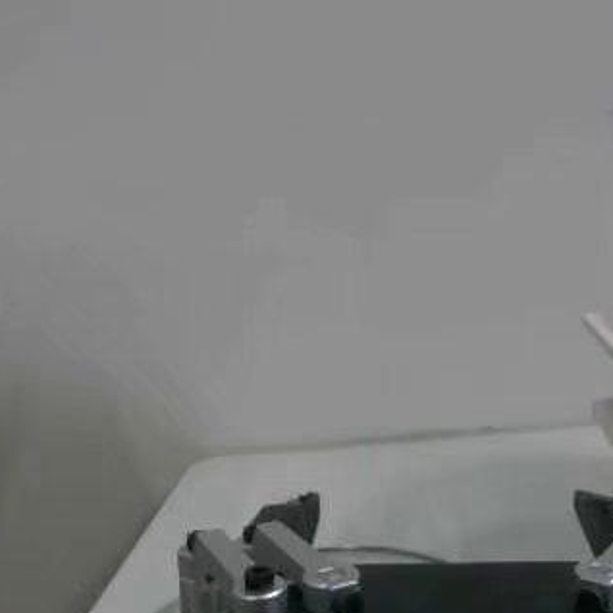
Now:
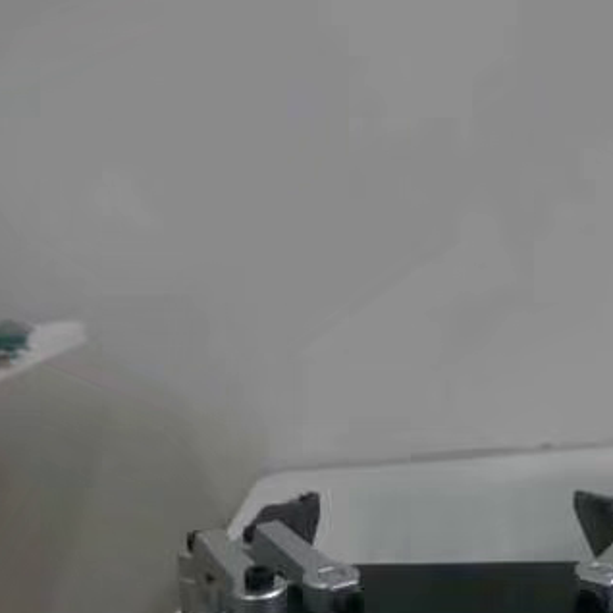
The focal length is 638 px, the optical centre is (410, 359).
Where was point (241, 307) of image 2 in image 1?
[173, 282]
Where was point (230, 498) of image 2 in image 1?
[162, 483]
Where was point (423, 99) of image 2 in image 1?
[365, 69]
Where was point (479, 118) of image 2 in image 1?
[422, 91]
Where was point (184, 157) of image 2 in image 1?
[110, 120]
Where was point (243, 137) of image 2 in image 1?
[175, 102]
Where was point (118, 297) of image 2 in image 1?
[38, 269]
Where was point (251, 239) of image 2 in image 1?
[184, 211]
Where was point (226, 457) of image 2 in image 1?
[157, 440]
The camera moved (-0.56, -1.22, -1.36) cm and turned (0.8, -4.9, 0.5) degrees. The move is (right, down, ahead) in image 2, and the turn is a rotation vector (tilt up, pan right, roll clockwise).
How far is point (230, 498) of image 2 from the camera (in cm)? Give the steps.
Match in image 1: (162, 483)
Lens distortion: small
Corrected for the turn = (162, 483) rotated by (-0.8, 4.9, -0.5) degrees = (223, 490)
Shift in y = 490 − 498 = -8 px, too small to triangulate
Depth ≈ 74.9 cm
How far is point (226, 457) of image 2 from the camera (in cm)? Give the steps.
Match in image 1: (157, 440)
Lens distortion: small
Corrected for the turn = (157, 440) rotated by (-0.8, 4.9, -0.5) degrees = (219, 448)
Shift in y = 448 − 457 = -9 px, too small to triangulate
Depth ≈ 73.4 cm
